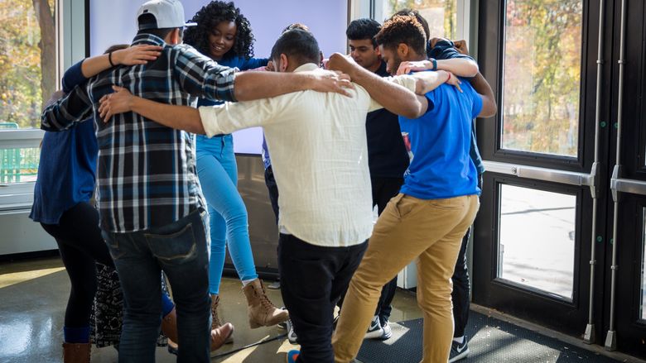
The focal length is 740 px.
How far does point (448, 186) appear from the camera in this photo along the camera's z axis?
2.69 meters

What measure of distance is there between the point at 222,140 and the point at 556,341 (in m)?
1.88

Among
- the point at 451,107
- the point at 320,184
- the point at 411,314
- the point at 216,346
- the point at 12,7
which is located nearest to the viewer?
the point at 320,184

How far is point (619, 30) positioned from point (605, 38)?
3.0 inches

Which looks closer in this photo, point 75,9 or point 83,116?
point 83,116

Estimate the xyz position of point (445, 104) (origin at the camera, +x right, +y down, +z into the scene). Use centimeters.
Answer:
(44, -28, 266)

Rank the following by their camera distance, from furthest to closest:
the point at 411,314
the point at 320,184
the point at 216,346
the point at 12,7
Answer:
the point at 12,7
the point at 411,314
the point at 216,346
the point at 320,184

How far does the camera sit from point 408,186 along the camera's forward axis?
2.76 m

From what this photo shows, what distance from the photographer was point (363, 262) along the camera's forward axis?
274 centimetres

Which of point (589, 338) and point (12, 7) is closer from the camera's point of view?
point (589, 338)

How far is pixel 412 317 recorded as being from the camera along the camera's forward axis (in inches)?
157

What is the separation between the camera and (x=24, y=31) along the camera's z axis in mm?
5184

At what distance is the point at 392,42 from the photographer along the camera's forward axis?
2797 mm

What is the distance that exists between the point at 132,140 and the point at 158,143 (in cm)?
8

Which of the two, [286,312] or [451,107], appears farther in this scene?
[286,312]

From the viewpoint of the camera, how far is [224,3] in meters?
3.66

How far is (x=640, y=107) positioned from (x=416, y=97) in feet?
4.42

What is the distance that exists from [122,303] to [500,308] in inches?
80.3

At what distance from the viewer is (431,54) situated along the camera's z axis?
3.18 m

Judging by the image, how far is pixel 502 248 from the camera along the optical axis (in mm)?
4086

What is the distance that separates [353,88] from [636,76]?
5.27 feet

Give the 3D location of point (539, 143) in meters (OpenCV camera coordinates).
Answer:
(1.12, -0.20, 3.83)

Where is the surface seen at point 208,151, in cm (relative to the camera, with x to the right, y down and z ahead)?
(-52, -14, 340)
